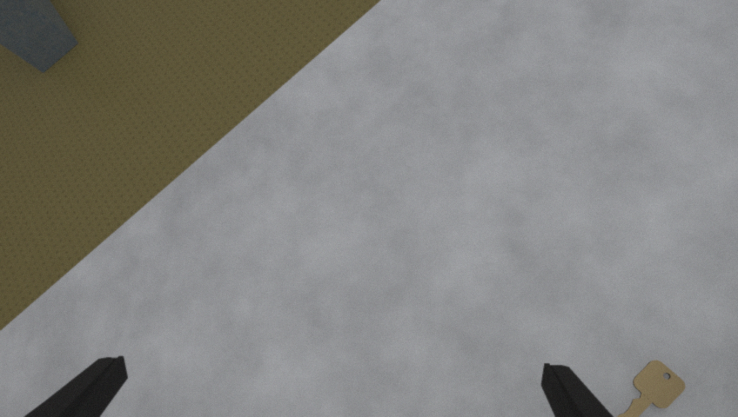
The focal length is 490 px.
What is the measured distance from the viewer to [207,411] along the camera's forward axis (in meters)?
0.38

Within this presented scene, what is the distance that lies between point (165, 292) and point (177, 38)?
1.32 m

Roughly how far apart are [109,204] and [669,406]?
141.2 cm

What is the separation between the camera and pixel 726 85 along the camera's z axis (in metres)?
0.36

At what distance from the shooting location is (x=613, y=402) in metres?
0.31

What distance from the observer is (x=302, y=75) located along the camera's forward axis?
0.47 metres

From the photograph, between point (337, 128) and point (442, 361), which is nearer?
point (442, 361)

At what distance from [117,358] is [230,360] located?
298 mm

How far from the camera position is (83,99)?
5.087ft

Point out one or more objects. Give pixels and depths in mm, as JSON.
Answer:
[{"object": "key", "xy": [654, 388], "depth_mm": 303}]

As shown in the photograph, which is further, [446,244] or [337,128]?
[337,128]

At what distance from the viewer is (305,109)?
0.46 metres

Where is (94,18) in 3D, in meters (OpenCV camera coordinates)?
(-0.940, -0.651, 1.678)

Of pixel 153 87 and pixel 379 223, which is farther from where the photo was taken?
pixel 153 87

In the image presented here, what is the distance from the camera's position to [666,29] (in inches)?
15.17

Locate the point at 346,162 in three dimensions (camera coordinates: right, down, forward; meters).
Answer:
(-0.019, -0.039, 0.423)

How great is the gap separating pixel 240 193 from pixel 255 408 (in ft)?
0.60

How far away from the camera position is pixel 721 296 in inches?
12.34
